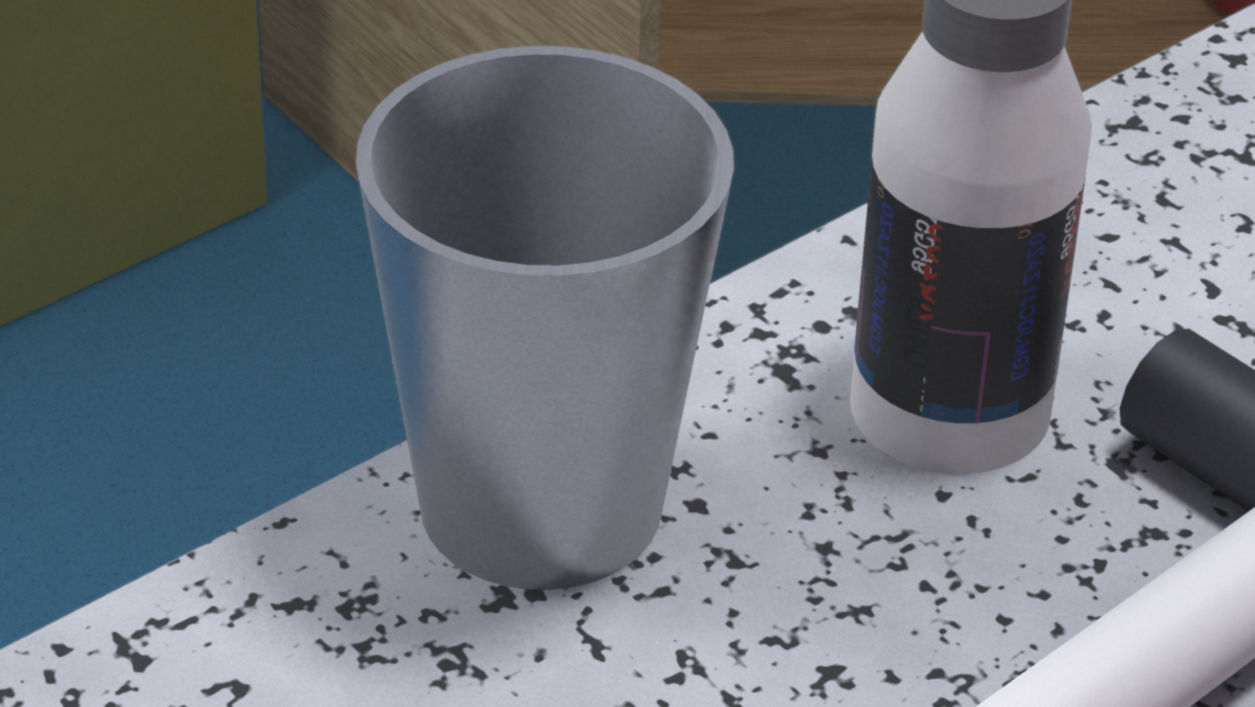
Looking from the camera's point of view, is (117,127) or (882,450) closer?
(882,450)

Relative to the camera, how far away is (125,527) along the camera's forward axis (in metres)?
2.009

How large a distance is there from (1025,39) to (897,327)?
0.077 m

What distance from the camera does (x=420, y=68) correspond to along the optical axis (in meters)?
2.128

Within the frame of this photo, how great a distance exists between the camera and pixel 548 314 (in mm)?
652

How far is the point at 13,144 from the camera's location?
206.6cm

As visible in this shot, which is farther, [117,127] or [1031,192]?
[117,127]

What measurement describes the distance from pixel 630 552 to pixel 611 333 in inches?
2.93

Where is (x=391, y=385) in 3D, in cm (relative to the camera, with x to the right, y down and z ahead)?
(-14.8, 2.0, 211.3)

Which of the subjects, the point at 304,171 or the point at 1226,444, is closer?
the point at 1226,444

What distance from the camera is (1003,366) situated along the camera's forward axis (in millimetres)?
727

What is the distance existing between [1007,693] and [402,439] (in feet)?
4.686

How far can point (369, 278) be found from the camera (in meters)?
2.192

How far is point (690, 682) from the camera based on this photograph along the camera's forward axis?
0.695 m

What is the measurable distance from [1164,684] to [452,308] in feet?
0.526

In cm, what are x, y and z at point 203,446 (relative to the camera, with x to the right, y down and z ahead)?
(-26.0, 5.7, 206.5)

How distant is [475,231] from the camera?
28.26 inches
